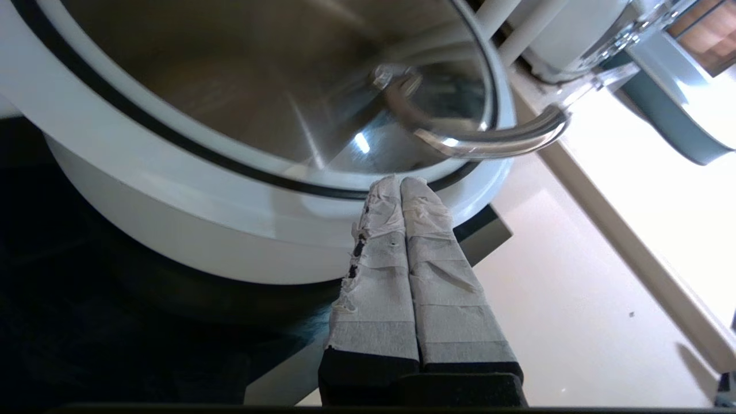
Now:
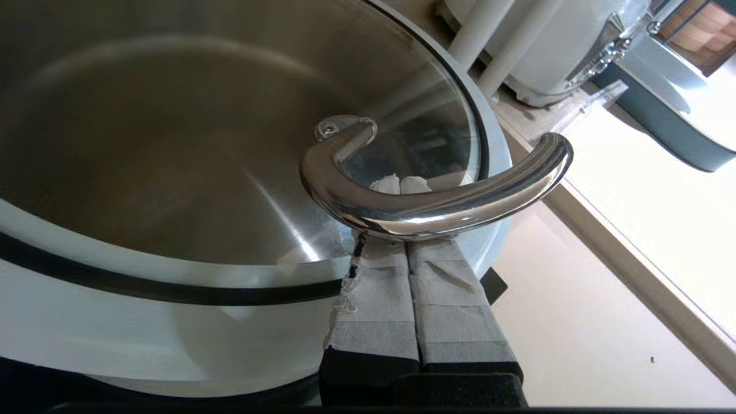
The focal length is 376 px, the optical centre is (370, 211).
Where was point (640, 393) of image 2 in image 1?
[618, 339]
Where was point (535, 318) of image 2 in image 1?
[532, 268]
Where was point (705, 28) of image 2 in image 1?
[714, 31]
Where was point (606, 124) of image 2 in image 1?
[611, 108]
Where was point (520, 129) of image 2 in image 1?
[532, 100]
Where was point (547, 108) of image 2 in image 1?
[559, 85]
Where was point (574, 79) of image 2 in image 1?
[588, 59]
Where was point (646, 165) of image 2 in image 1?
[644, 150]
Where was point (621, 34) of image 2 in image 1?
[639, 18]
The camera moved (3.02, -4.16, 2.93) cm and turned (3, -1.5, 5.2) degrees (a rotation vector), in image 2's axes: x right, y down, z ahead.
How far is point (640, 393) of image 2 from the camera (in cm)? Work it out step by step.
In image 1: (618, 339)
Lens distortion: small
Corrected for the turn = (618, 339) rotated by (-3, 1.5, -5.2) degrees = (649, 339)
Shift in y = 339 - 393 = -54 px
Pixels from centre = 339 - 211 = 128 px
Depth = (focal length × move down - pixels from centre × move ahead) / shift = (376 × (-4.16) - 128 × 2.93) / (-54) = (-1564.16 - 375.04) / (-54) = -1939.2 / (-54) = 35.9 cm
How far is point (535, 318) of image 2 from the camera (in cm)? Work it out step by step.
In image 1: (532, 268)
Lens distortion: small
Corrected for the turn = (532, 268) rotated by (-3, 1.5, -5.2) degrees = (551, 273)
Shift in y = 273 - 318 = -45 px
Pixels from centre = 273 - 211 = 62 px
Depth = (focal length × move down - pixels from centre × move ahead) / shift = (376 × (-4.16) - 62 × 2.93) / (-45) = (-1564.16 - 181.66) / (-45) = -1745.82 / (-45) = 38.8 cm
